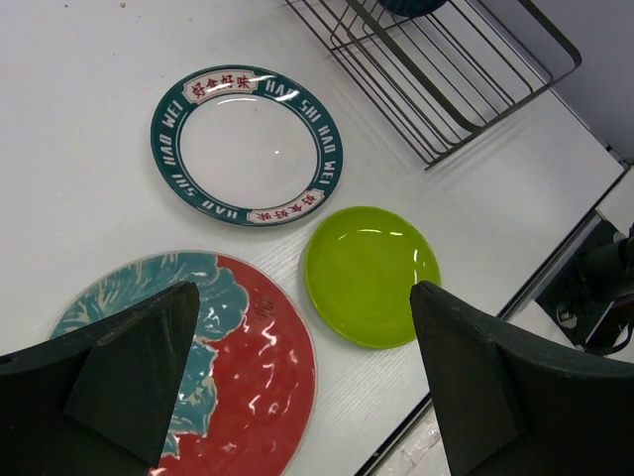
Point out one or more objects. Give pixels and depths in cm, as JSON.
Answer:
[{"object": "lime green plate", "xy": [371, 273], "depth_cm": 40.6}, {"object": "large red plate", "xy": [239, 377], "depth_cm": 33.1}]

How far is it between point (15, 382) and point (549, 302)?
0.517m

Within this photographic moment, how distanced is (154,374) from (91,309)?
23.9 centimetres

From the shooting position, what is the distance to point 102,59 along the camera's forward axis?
0.411 meters

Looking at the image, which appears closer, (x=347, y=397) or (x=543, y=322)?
(x=347, y=397)

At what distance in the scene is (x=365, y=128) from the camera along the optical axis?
1.577 ft

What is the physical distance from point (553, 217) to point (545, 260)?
70 millimetres

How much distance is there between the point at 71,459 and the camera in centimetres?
7.6

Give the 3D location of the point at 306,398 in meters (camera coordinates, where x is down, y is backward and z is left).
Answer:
(0.132, -0.331, 0.011)

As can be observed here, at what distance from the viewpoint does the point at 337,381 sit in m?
0.361

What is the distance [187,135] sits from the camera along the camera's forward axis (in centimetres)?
39.9

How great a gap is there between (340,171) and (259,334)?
19.4 cm

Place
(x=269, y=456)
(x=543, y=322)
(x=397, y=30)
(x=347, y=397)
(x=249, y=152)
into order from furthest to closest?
(x=397, y=30) → (x=543, y=322) → (x=249, y=152) → (x=347, y=397) → (x=269, y=456)

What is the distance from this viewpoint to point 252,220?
0.376 meters

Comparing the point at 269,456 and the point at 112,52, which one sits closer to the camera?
the point at 269,456

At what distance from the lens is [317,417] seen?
34.4cm

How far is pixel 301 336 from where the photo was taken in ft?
1.140

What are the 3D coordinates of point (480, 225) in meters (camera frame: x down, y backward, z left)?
(-0.023, -0.480, -0.200)
